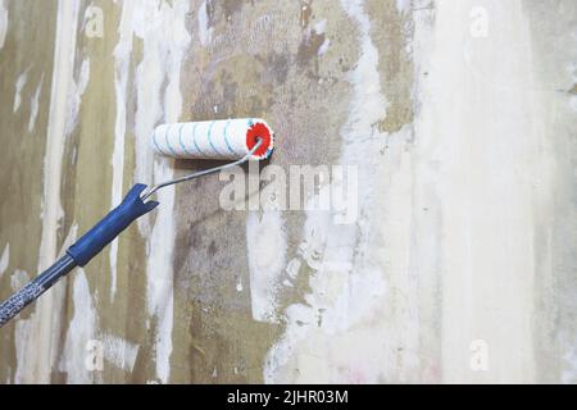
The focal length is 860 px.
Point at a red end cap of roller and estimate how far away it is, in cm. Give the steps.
Pixel: (260, 135)
Endpoints: (255, 123), (264, 158)
Size in pixels = √((264 - 255)² + (158 - 123)²) = 36 px
Actual size ≈ 4.6 cm
Distance = focal length × actual size / size in pixels = 860 × 4.6 / 36 = 109.9 cm
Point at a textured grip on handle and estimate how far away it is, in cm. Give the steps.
Pixel: (110, 226)
Endpoints: (75, 259), (145, 187)
Size in pixels = √((145 - 75)² + (259 - 187)²) = 100 px
Actual size ≈ 12.8 cm
Distance = focal length × actual size / size in pixels = 860 × 12.8 / 100 = 110.1 cm
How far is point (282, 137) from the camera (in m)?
1.13
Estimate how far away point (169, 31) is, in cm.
129.8
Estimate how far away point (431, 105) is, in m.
1.01
